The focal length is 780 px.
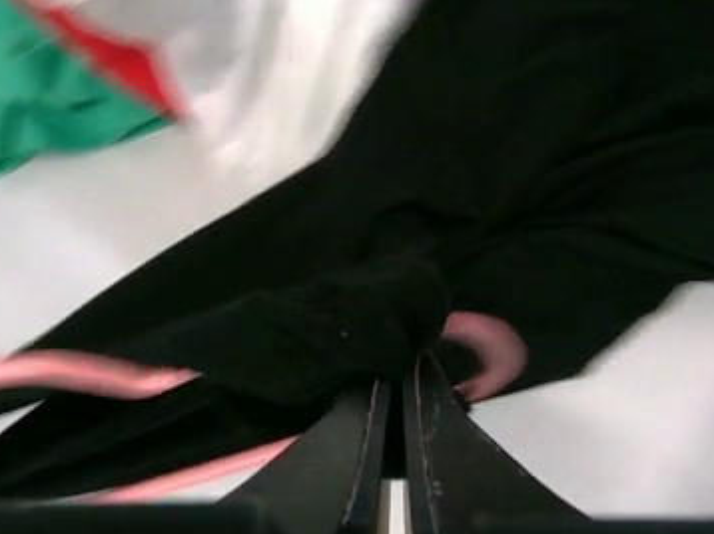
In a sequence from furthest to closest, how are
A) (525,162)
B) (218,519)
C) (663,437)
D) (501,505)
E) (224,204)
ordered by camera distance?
(224,204), (525,162), (663,437), (501,505), (218,519)

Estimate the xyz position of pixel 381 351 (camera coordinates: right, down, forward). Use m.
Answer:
(0.005, 0.015, 0.136)

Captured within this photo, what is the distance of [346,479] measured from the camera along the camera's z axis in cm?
8.6

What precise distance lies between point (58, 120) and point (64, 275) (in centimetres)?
10.7

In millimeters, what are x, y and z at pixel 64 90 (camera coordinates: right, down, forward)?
(-191, -116, 522)

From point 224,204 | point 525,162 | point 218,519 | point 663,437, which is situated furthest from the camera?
point 224,204

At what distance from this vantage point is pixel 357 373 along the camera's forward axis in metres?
0.131

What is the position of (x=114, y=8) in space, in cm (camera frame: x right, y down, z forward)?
(-12.1, -12.9, 39.7)

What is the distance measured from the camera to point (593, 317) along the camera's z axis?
40.2 cm

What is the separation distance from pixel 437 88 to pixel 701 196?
0.496 ft

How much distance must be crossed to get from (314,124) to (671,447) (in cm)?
25.4

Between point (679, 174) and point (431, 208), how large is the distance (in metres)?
0.131

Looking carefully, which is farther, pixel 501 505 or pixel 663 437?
pixel 663 437

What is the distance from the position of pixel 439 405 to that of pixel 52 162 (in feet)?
1.665

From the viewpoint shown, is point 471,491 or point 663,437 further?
point 663,437

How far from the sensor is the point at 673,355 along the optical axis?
39.8cm

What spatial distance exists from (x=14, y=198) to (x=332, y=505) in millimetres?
540

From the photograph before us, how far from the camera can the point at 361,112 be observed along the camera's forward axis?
16.74 inches

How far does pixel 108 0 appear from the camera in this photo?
0.388 m

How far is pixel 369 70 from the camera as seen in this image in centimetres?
42.9

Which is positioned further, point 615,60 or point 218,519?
point 615,60

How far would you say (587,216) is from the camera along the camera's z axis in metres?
0.409

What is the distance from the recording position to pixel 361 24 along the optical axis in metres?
0.421
